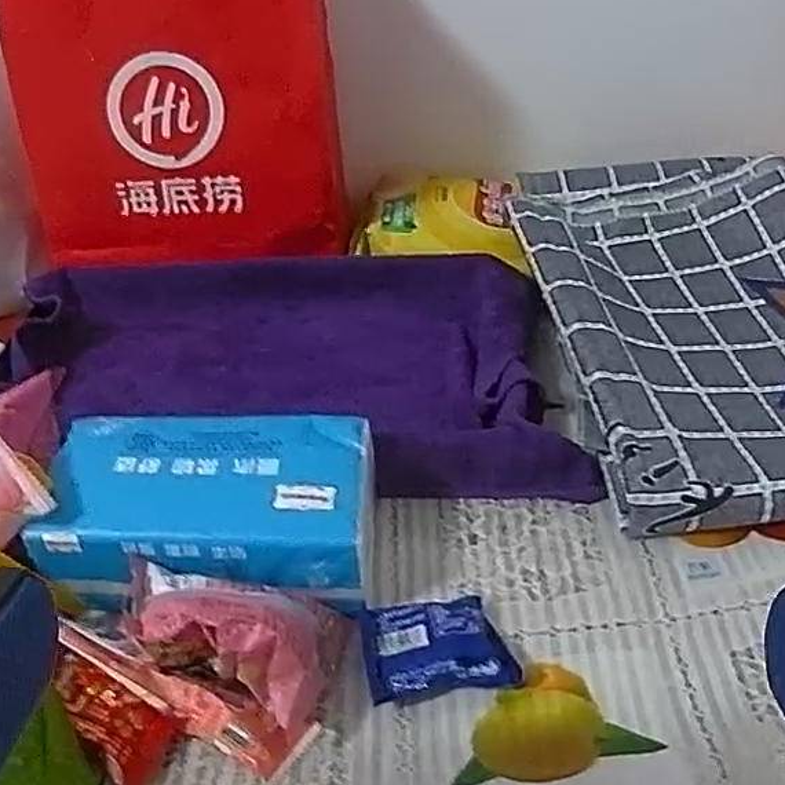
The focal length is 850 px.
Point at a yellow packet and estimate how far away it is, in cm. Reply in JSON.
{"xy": [435, 221], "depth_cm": 62.9}
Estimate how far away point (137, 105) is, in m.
0.547
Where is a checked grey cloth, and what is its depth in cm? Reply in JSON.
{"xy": [752, 324], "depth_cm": 52.3}
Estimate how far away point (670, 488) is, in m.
0.387
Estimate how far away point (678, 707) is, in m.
0.321
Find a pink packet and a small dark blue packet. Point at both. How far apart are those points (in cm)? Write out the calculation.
Pink packet: pixel (243, 641), depth: about 30.2 cm
Small dark blue packet: pixel (438, 647), depth: about 33.8 cm
Offset across the image: about 7.6 cm
Depth offset = 33.8 - 30.2 = 3.6 cm
Straight-line distance = sqrt(offset across the image^2 + depth offset^2) = sqrt(7.6^2 + 3.6^2) = 8.4 cm
